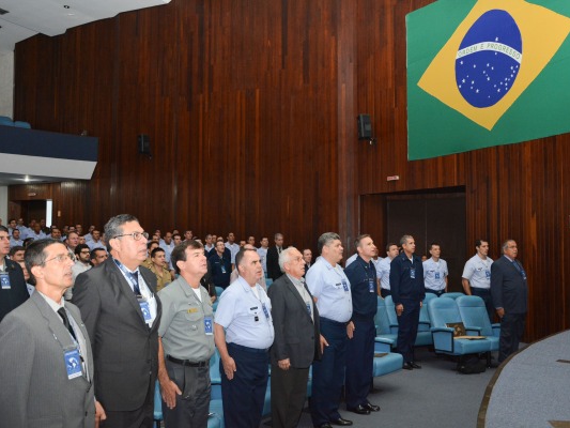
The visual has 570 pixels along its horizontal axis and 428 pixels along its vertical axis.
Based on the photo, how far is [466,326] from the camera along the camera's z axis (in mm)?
6041

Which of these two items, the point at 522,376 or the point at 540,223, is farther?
the point at 540,223

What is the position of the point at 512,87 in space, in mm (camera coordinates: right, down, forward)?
(2937, -1634, 7380)

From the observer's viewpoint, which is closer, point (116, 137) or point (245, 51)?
point (245, 51)

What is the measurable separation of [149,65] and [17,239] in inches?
194

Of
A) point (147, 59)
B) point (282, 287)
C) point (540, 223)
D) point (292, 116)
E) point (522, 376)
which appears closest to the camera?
point (522, 376)

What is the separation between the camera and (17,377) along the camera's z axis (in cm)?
186

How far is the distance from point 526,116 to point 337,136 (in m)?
3.42

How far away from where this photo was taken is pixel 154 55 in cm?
1284

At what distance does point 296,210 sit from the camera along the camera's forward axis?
412 inches

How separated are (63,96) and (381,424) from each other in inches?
517

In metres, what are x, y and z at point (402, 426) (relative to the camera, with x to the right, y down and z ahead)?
(0.84, 1.51, 4.08)

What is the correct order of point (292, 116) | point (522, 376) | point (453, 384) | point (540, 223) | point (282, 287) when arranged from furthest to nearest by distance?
1. point (292, 116)
2. point (540, 223)
3. point (453, 384)
4. point (282, 287)
5. point (522, 376)

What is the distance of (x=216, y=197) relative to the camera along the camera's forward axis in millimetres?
11736

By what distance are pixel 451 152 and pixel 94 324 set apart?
22.2 feet

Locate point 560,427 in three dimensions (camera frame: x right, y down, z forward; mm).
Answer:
(961, 743, 1993)

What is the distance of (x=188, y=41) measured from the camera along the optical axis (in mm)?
12189

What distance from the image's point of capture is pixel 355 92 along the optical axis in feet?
31.8

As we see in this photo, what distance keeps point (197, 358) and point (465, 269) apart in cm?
488

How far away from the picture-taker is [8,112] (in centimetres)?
1620

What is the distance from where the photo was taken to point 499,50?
754cm

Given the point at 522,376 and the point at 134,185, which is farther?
the point at 134,185

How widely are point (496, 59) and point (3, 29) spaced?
12.8 metres
